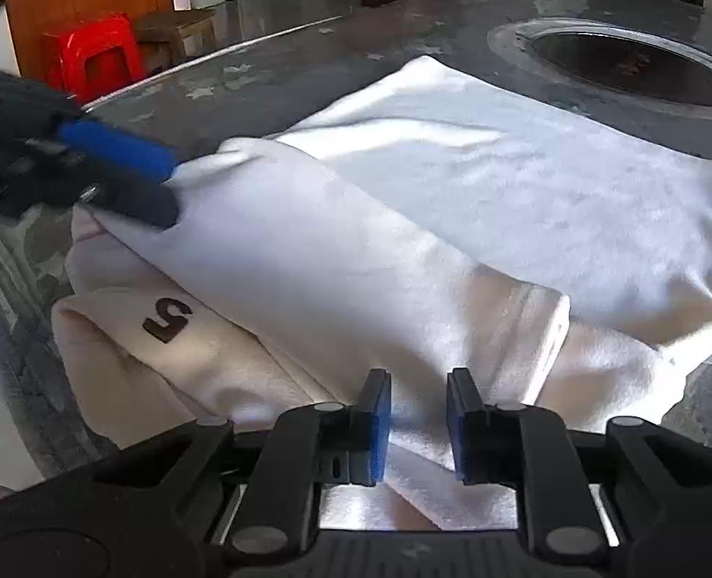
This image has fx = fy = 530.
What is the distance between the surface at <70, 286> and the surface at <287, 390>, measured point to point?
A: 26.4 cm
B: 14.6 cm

B

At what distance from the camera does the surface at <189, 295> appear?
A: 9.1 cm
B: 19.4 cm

B

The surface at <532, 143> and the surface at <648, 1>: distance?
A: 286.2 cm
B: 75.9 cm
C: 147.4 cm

B

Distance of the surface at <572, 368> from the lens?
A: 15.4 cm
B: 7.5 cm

A

